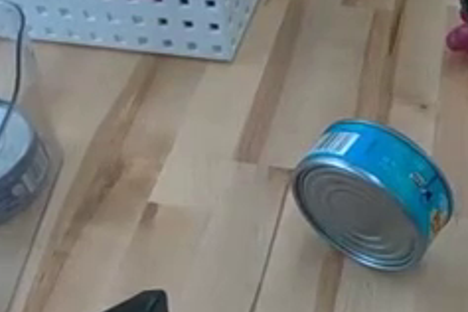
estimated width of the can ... 8cm
